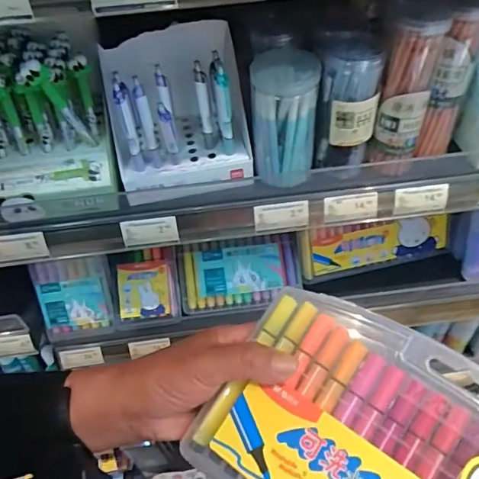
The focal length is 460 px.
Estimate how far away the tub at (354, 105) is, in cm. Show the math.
Endpoints: (352, 33), (346, 178)
Real span ≈ 16.2 cm
Span in pixels = sqrt((352 - 346)^2 + (178 - 33)^2) = 145 px
Distance = focal length * real span / span in pixels = 460 * 16.2 / 145 = 51.4 cm
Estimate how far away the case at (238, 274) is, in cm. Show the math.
Endpoints: (180, 282), (299, 268)
Real span ≈ 19.7 cm
Span in pixels = sqrt((299 - 180)^2 + (282 - 268)^2) = 120 px
Distance = focal length * real span / span in pixels = 460 * 19.7 / 120 = 75.5 cm
